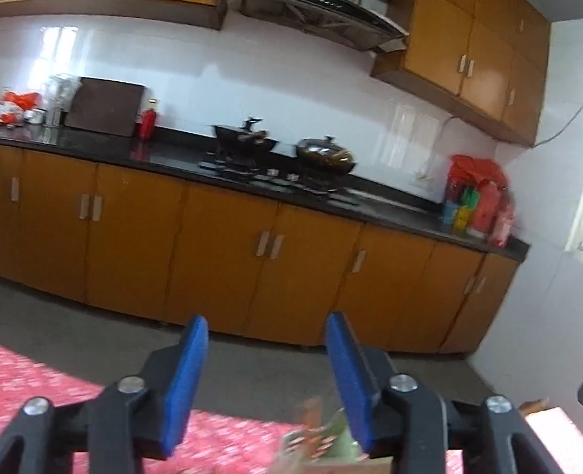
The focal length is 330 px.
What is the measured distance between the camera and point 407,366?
1.724 meters

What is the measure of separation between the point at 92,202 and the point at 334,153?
1.079 m

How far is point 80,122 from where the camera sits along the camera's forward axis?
4.778ft

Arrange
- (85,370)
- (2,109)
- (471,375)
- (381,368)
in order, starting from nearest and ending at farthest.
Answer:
(381,368)
(85,370)
(2,109)
(471,375)

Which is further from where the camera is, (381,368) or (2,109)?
(2,109)

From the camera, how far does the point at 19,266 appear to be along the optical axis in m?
1.180

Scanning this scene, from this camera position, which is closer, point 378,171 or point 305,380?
point 305,380

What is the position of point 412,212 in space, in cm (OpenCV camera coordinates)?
(71.8, -14.4, 187.6)

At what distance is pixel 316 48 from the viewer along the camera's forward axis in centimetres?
165.7

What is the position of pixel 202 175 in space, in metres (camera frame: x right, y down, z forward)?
(-0.338, -0.237, 1.223)

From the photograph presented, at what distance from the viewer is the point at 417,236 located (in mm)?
1491

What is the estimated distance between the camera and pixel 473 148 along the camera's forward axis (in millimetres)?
2029

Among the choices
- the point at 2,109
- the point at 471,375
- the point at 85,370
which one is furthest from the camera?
the point at 471,375

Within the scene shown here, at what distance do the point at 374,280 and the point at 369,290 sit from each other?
0.186 feet

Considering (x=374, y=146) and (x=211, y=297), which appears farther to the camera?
(x=374, y=146)

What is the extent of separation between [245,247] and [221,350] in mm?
502

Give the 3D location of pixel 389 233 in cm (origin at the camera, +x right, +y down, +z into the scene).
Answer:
(44.2, -1.8, 145.8)

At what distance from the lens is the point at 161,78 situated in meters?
1.552

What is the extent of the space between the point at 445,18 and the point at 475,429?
1934mm

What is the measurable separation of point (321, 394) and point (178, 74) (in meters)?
1.747

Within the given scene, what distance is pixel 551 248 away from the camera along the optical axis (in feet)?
4.932

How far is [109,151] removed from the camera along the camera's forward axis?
3.868ft

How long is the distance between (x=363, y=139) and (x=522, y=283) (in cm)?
132.4
